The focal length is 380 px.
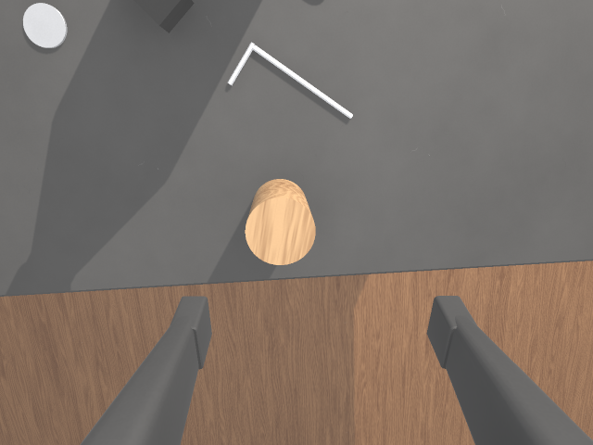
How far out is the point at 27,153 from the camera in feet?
0.79

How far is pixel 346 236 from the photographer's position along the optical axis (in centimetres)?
26.4

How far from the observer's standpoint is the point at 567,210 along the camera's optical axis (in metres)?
0.27

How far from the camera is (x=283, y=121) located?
9.54 inches

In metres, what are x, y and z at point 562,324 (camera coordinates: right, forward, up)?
(0.710, 1.026, -0.273)

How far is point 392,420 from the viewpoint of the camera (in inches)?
42.53

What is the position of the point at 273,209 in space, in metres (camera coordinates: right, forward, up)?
(-0.011, 0.193, 0.006)

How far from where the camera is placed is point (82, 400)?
40.06 inches

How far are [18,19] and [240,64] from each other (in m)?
0.13

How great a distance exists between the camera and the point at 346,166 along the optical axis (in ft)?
0.82

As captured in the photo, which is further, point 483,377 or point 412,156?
point 412,156

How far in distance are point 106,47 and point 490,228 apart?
27.2 centimetres

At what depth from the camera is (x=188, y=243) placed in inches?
10.24

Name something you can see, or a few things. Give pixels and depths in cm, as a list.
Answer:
- hex key [287, 71]: 23.2 cm
- coin [44, 25]: 22.0 cm
- cylinder [280, 223]: 19.5 cm

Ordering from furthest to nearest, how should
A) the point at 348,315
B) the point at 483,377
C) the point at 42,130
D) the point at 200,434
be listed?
1. the point at 200,434
2. the point at 348,315
3. the point at 42,130
4. the point at 483,377

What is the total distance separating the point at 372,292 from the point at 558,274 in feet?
1.58

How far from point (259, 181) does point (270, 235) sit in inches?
2.57

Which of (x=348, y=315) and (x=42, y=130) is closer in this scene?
(x=42, y=130)
